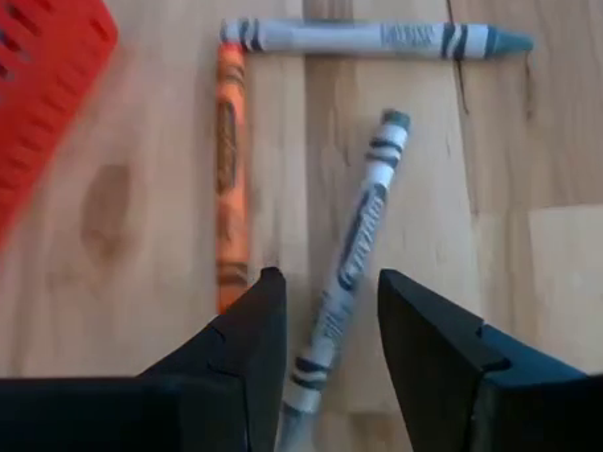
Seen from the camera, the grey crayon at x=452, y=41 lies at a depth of 12 centimetres.
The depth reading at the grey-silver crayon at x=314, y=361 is 11 centimetres.
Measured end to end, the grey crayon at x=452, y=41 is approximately 9 centimetres.
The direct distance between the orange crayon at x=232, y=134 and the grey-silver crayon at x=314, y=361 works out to 7 centimetres.
